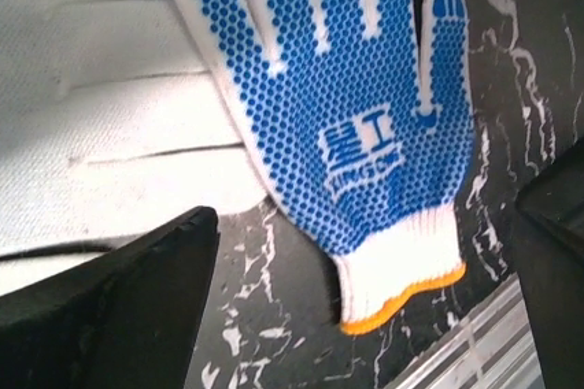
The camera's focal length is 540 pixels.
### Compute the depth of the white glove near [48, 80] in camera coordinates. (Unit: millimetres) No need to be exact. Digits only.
177

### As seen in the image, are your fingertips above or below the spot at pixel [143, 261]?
above

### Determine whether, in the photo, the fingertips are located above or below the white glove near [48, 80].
below

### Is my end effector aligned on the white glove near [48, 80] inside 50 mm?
no

